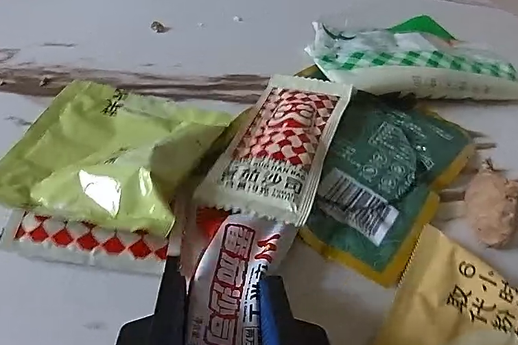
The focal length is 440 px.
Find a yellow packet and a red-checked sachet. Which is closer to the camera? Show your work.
Yellow packet: at (479, 331), depth ≈ 11.9 cm
Red-checked sachet: at (280, 146), depth ≈ 15.5 cm
Comparison: 11.9 < 15.5
Closer: yellow packet
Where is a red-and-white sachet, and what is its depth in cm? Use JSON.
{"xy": [229, 317], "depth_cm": 11.4}
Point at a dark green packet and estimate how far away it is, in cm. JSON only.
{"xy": [383, 180], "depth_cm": 15.9}
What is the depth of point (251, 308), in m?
0.115
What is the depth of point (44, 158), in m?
0.160
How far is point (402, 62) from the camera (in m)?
0.201
